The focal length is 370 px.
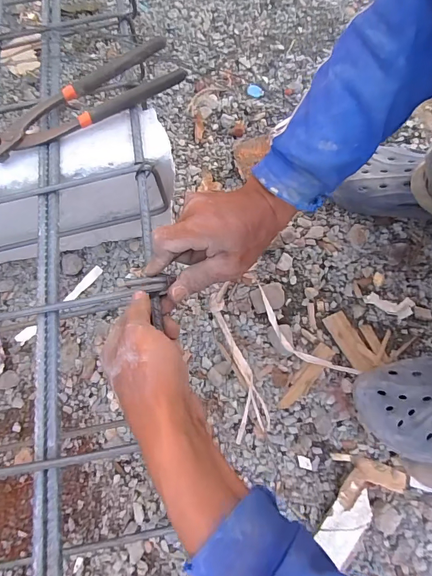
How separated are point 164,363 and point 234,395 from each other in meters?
0.290

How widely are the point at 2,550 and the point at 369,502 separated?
0.441 meters

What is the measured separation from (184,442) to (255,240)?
0.550 ft

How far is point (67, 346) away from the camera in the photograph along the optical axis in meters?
0.514

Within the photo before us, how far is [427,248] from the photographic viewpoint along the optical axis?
55.4 centimetres

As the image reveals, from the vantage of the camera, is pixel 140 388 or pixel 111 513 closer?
pixel 140 388

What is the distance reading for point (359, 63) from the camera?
0.266 metres

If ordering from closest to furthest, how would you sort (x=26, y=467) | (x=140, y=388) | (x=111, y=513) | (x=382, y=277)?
(x=140, y=388)
(x=26, y=467)
(x=111, y=513)
(x=382, y=277)

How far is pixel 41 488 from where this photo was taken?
30.8 cm

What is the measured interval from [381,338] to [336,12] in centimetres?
61.1

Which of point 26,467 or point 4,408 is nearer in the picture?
point 26,467

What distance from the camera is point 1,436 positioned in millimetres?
504

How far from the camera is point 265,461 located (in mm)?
507

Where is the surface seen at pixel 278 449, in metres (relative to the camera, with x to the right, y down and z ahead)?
(0.075, 0.197, 0.513)

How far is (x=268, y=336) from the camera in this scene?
20.83 inches

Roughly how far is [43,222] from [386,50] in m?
0.326

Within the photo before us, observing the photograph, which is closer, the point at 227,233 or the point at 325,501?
the point at 227,233

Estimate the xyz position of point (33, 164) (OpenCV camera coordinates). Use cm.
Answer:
(-19.7, -13.5, 36.7)

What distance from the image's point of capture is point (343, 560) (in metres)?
0.484

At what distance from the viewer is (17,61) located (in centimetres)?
61.2

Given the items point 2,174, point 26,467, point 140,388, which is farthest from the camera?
point 2,174

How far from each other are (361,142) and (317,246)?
0.258 m

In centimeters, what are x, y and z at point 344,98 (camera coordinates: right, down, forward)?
(10.2, -15.2, 28.2)
